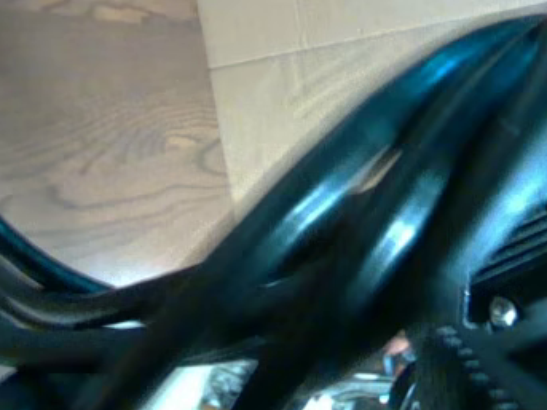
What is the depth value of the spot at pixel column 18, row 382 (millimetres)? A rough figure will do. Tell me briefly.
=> 73 mm from the camera.
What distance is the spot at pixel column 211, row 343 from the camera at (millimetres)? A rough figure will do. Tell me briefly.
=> The depth is 96 mm.
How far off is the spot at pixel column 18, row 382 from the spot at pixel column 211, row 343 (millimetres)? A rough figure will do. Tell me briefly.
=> Just about 33 mm.
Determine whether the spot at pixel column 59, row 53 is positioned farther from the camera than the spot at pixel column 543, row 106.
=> yes
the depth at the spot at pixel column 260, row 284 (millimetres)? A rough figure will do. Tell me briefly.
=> Around 98 mm.
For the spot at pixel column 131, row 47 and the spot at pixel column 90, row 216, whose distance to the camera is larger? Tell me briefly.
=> The spot at pixel column 131, row 47 is further.
